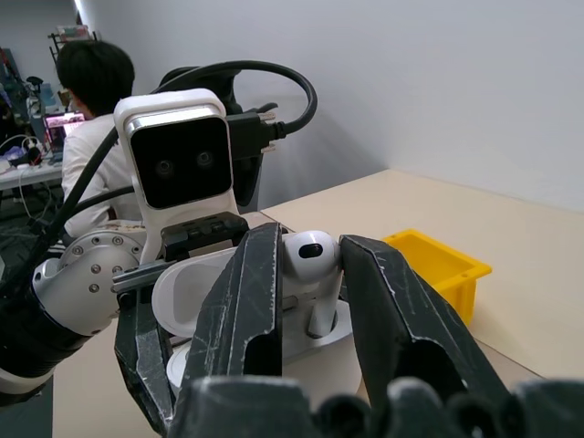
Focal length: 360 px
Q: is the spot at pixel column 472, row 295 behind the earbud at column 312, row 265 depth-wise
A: yes
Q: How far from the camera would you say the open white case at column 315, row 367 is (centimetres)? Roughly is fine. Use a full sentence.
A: The open white case at column 315, row 367 lies at roughly 11 cm from the camera.
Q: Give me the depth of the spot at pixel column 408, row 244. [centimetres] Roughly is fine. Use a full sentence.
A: The range from the camera to the spot at pixel column 408, row 244 is 41 cm.
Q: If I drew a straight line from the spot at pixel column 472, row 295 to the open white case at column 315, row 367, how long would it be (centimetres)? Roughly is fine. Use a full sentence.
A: The distance of the spot at pixel column 472, row 295 from the open white case at column 315, row 367 is about 32 cm.
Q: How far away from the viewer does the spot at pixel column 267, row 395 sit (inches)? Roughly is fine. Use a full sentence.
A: The camera is separated from the spot at pixel column 267, row 395 by 2 in.
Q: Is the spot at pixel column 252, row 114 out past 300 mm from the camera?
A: no
